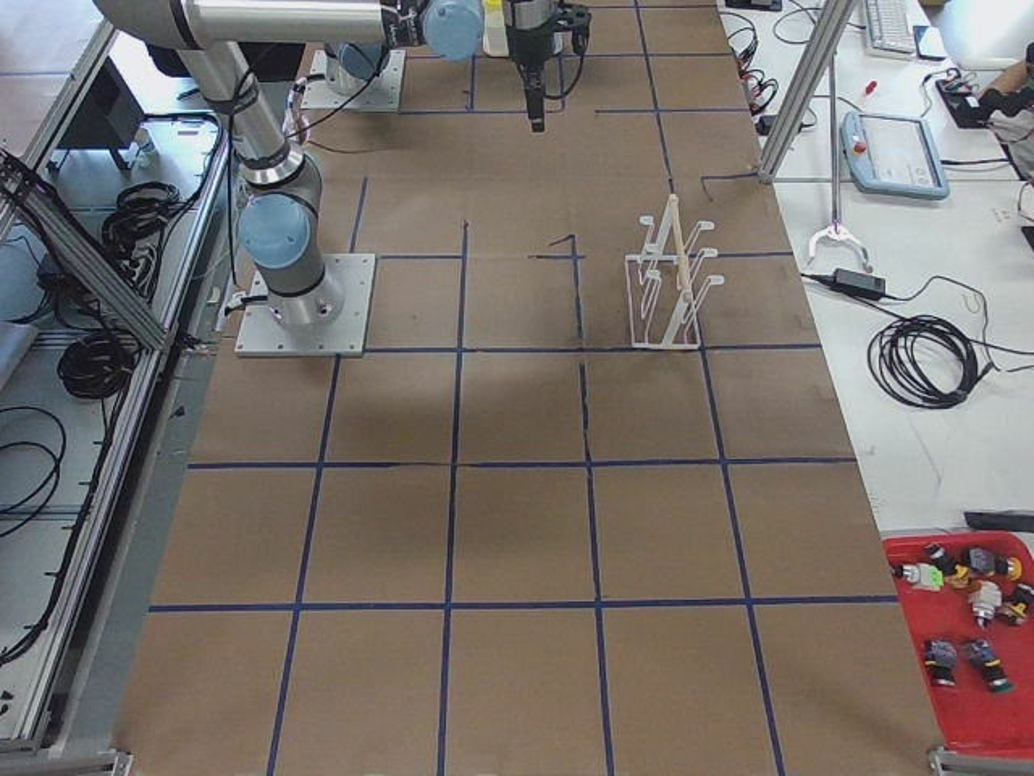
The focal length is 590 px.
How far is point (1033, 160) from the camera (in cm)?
175.8
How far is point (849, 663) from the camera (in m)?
0.895
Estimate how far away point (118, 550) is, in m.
1.790
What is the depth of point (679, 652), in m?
0.910
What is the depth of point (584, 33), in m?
0.895
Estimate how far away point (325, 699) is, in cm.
88.3
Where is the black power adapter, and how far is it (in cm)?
(845, 280), 132.2 cm
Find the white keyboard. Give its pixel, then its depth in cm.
(892, 34), 176.3 cm
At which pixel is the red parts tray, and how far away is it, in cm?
(979, 679), 94.3 cm
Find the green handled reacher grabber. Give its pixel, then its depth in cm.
(836, 230), 139.8 cm
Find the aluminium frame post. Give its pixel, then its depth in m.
(829, 33), 1.097 m
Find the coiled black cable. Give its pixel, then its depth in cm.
(923, 361), 124.0 cm
